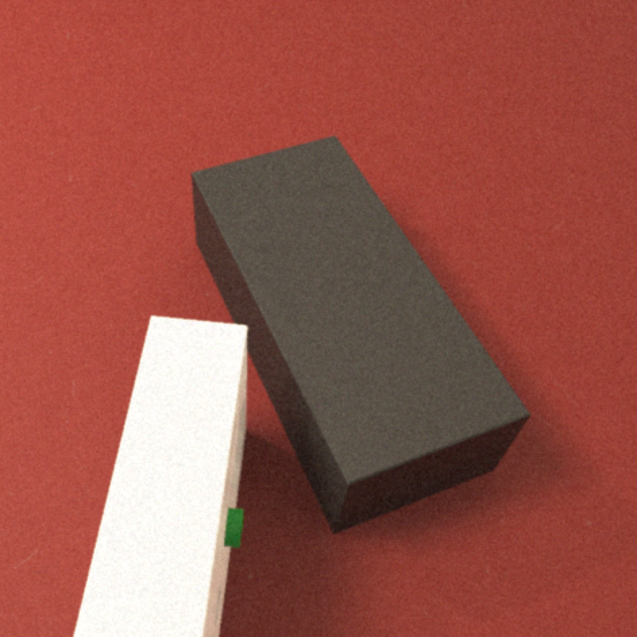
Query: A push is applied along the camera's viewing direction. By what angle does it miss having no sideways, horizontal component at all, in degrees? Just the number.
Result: 37
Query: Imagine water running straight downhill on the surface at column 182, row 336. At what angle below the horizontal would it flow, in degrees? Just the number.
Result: 0
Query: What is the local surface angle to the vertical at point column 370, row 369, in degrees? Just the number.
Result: 90
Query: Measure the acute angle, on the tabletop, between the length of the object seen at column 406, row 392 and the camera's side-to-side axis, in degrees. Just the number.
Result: 65
